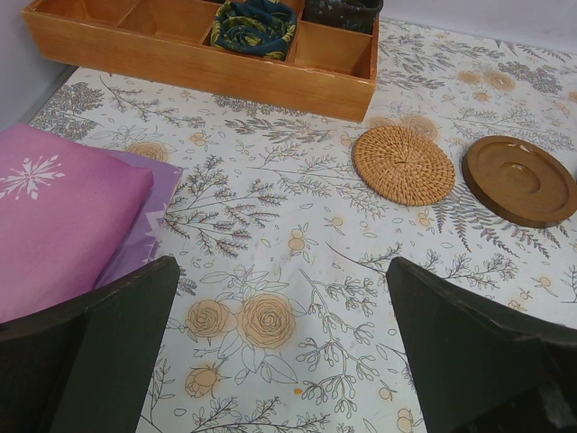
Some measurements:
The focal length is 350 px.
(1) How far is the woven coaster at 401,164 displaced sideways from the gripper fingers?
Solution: I'd say 10.9 centimetres to the right.
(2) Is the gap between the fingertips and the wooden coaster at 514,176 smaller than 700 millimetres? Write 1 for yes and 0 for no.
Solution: 1
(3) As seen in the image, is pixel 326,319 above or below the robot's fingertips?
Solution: In the image, pixel 326,319 is below the robot's fingertips.
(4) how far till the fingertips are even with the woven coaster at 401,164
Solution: 17.2 centimetres.
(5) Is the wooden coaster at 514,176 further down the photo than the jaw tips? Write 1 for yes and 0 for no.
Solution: 0.
